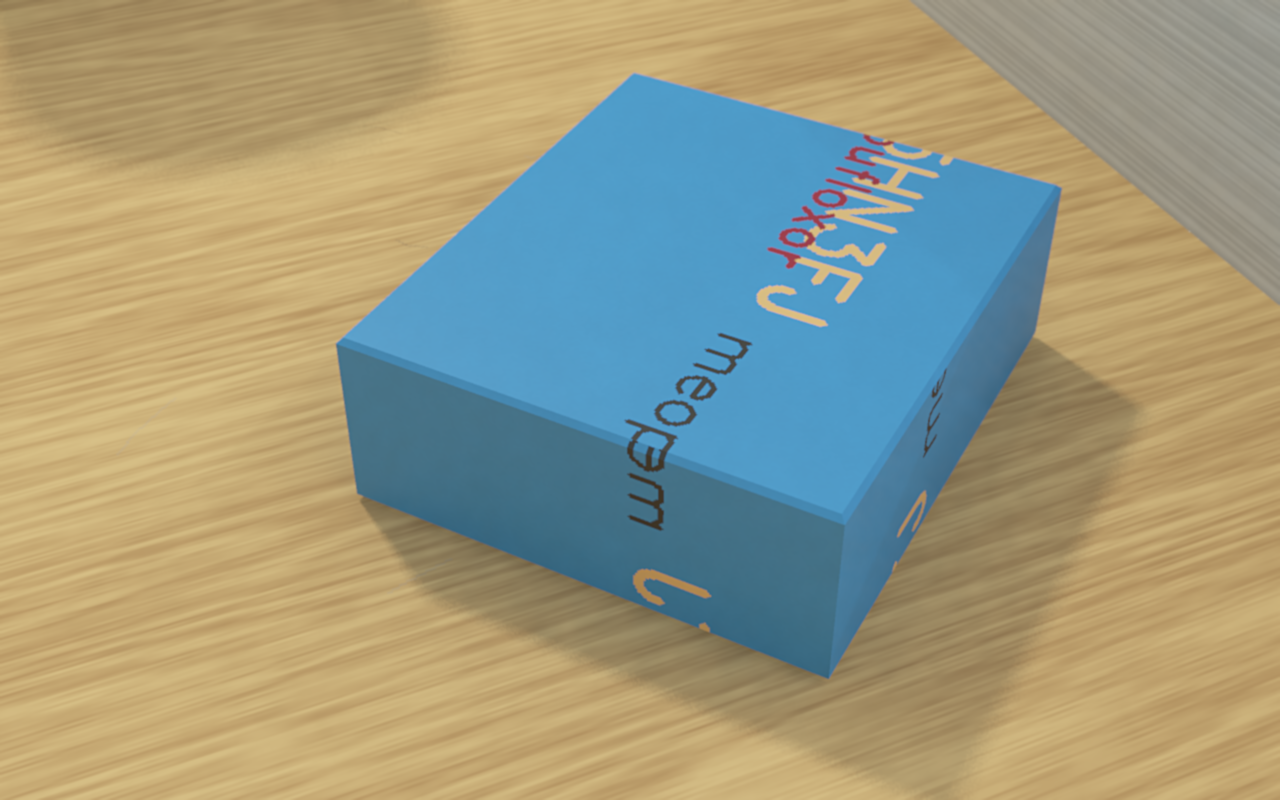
Operator: Range to the spot at x=492, y=506? (Unit: centimetres) No need to be exact. Don't use digits.
Robot: Twenty-four centimetres.
Operator: Measure the box at pixel x=705, y=360 to the spot at x=86, y=560, straight line. (Unit: centimetres) No need to be exact. Don't use digits.
Robot: Nine centimetres.
Operator: what is distance of the box at pixel x=705, y=360 to the camera
(Unit: centimetres) No need to be exact. Don't use digits.
Robot: Twenty-three centimetres.
Operator: Find the distance between the spot at x=960, y=167 and the spot at x=600, y=319. (Unit: centimetres) No need to be exact. Don't use digits.
Robot: Seven centimetres.
Operator: If you stretched a string from the spot at x=551, y=231 straight to the spot at x=555, y=457, how long would it be? (Unit: centimetres) No need to be exact. Don't use digits.
Robot: Four centimetres.
Operator: Say the depth of the spot at x=960, y=167. (Unit: centimetres) No need to be exact. Don't use digits.
Robot: Twenty-six centimetres.
Operator: Can you tell if the spot at x=551, y=231 is more than 10 centimetres away from the camera? Answer yes or no.
Robot: Yes.
Operator: how far away is the spot at x=555, y=457 from the camera in this shot
(Unit: centimetres) No need to be exact. Don't use digits.
Robot: Twenty-two centimetres.
